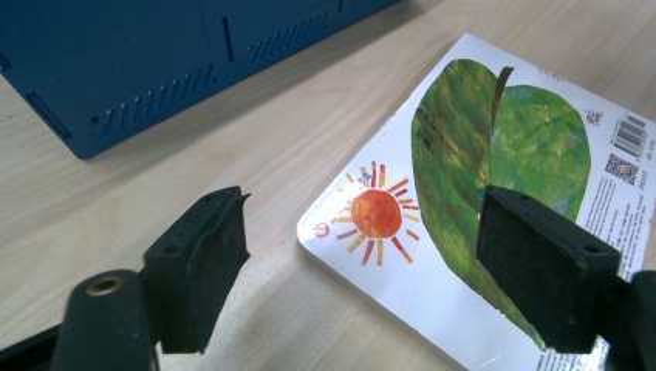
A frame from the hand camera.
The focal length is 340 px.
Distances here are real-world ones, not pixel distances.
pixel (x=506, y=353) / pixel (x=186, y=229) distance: 4.9 inches
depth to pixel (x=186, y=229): 2.8 inches
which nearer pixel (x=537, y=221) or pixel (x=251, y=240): pixel (x=537, y=221)
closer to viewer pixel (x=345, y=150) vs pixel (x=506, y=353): pixel (x=506, y=353)
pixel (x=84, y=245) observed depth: 5.4 inches
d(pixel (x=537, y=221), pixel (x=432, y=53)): 7.3 inches
